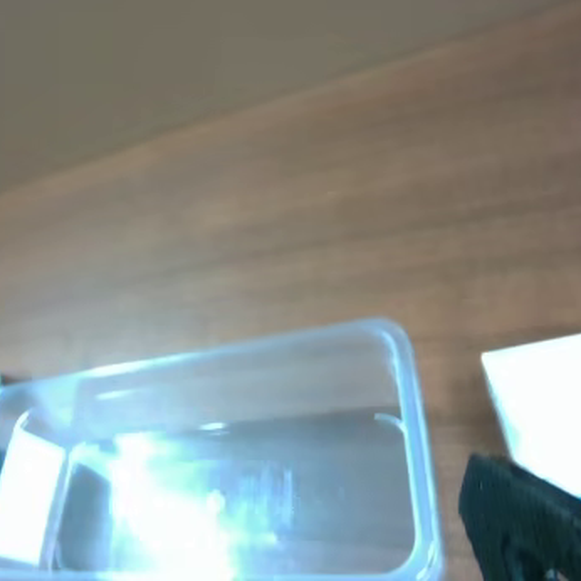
> What is the forward (approach-axis) distance from the jaw tips to the container located at [225, 462]?
Options: 8.9 in | 2.8 in | 1.6 in | 5.0 in
8.9 in
